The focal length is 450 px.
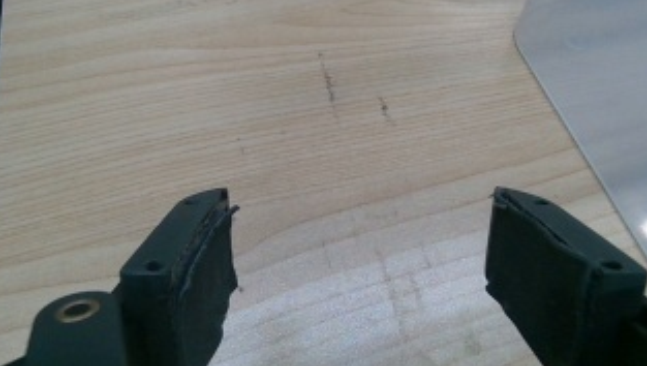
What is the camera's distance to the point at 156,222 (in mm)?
173

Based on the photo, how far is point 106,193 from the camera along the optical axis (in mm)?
179

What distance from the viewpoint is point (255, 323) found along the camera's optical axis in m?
0.155

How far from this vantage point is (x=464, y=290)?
0.522ft

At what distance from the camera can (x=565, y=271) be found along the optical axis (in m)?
0.076

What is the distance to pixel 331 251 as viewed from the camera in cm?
16.7

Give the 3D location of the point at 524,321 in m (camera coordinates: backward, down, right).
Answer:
(-0.089, 0.028, 0.040)

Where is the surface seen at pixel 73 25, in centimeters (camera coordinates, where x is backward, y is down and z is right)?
(-22.5, -7.9, -12.6)

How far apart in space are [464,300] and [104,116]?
168 mm

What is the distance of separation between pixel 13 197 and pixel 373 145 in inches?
5.86

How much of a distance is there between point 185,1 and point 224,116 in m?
0.079

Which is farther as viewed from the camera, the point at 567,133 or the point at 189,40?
the point at 189,40

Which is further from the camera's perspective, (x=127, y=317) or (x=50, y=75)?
(x=50, y=75)

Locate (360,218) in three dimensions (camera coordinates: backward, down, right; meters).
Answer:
(-0.173, 0.014, 0.014)

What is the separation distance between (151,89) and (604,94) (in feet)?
0.655

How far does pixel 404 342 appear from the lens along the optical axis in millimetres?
151

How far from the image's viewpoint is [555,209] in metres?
0.089

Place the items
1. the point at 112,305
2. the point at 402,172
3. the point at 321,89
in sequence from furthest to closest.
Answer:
the point at 321,89
the point at 402,172
the point at 112,305

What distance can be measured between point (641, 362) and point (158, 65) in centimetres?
20.9

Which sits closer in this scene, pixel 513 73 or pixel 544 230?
pixel 544 230

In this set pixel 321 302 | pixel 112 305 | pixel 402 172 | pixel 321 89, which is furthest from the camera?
pixel 321 89

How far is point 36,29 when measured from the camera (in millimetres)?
223

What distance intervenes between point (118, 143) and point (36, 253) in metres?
0.054
